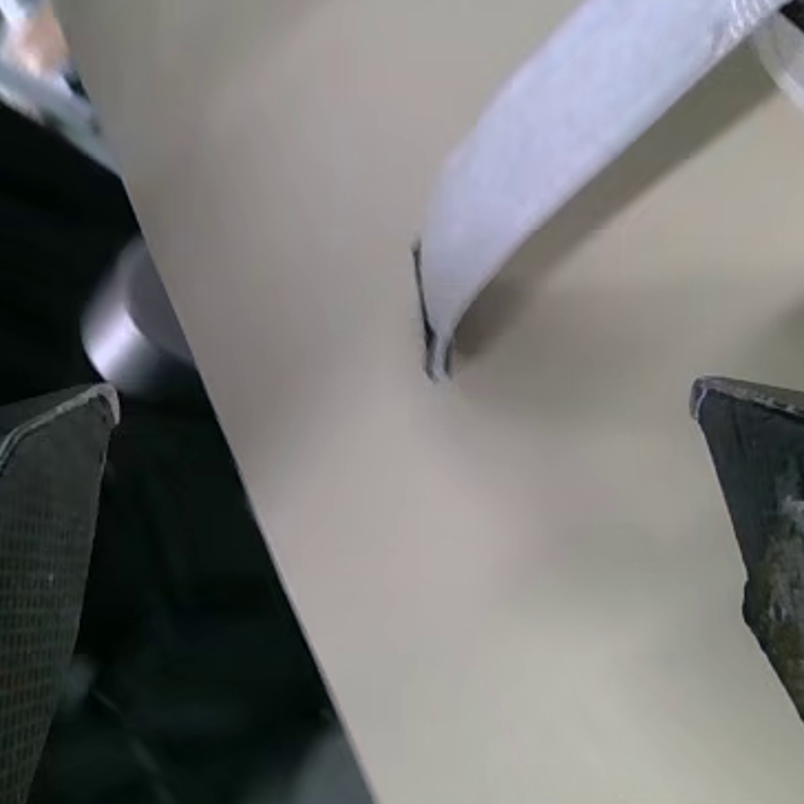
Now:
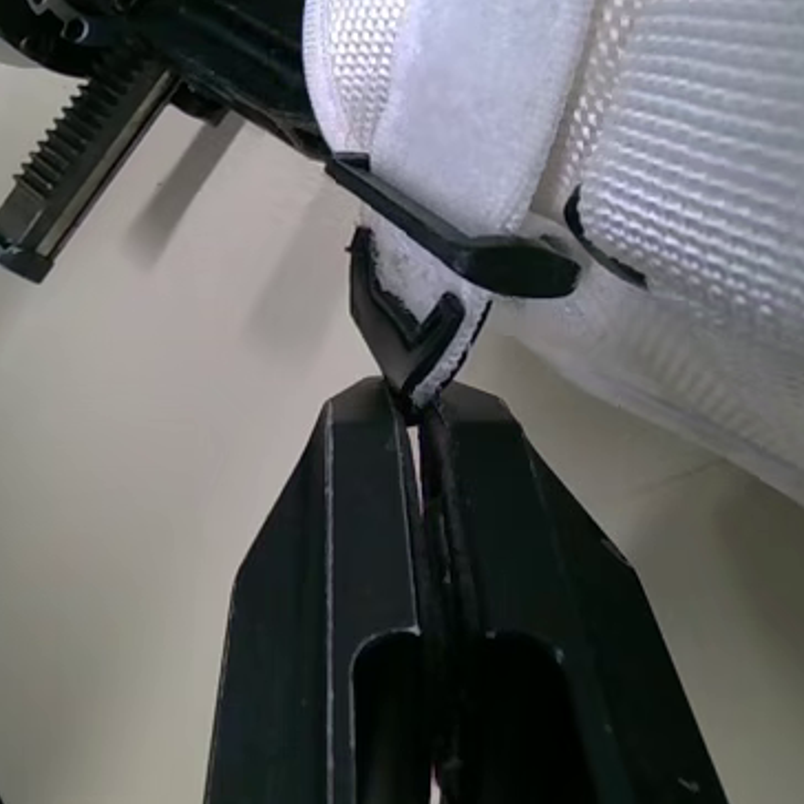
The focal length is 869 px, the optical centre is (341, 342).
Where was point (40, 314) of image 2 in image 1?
[331, 15]
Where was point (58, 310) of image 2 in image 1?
[348, 14]
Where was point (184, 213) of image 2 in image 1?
out of view
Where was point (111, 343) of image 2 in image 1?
[397, 55]
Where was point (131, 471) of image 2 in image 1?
[396, 172]
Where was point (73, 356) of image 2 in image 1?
[357, 62]
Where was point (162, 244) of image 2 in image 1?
out of view
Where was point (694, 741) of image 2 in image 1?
on the gripper
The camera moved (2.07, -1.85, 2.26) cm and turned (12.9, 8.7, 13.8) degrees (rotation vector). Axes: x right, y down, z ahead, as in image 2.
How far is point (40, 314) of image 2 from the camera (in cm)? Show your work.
In image 1: (331, 15)
Lens distortion: small
Corrected for the turn = (331, 15) rotated by (-12.9, -8.7, -13.8) degrees = (150, 245)
Parallax in x = 150 - 40 = 110 px
Pixels from centre = 150 - 341 = -191 px
Depth = (focal length × move right - pixels from centre × move ahead) / parallax = (869 × 2.07 - (-191) × 2.26) / 110 = (1798.83 - (-431.66)) / 110 = 2230.49 / 110 = 20.3 cm
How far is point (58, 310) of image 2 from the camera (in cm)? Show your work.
In image 1: (348, 14)
Lens distortion: small
Corrected for the turn = (348, 14) rotated by (-12.9, -8.7, -13.8) degrees = (166, 241)
Parallax in x = 166 - 58 = 108 px
Pixels from centre = 166 - 341 = -175 px
Depth = (focal length × move right - pixels from centre × move ahead) / parallax = (869 × 2.07 - (-175) × 2.26) / 108 = (1798.83 - (-395.5)) / 108 = 2194.33 / 108 = 20.3 cm
